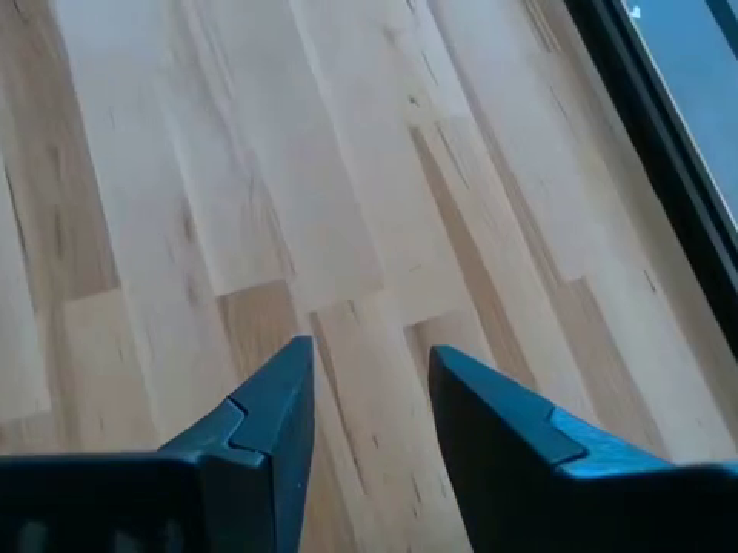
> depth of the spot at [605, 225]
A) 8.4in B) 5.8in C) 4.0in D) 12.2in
D
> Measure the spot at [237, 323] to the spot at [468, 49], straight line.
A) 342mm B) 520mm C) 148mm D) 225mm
D
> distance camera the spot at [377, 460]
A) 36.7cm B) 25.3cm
B
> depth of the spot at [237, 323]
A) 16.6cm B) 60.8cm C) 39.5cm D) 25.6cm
D
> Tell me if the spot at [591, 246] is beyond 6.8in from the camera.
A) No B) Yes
B
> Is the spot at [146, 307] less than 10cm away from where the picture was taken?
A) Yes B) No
B
